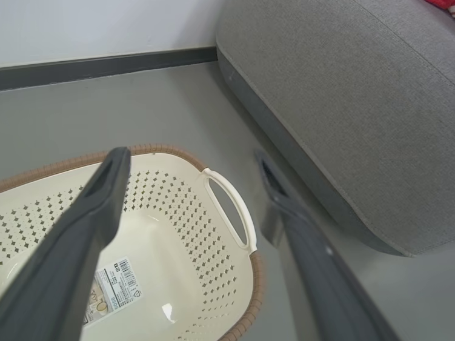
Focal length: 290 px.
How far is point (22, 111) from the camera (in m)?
0.511
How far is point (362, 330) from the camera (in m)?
0.060
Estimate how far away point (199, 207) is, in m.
0.391
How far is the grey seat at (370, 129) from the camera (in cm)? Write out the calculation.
True size ≈ 34.2 cm
Opposite edges: (329, 212), (433, 6)
Apparent size = √((433 - 329)² + (212 - 6)²) = 231 px
Depth = focal length × true size / apparent size = 290 × 34.2 / 231 = 42.9 cm
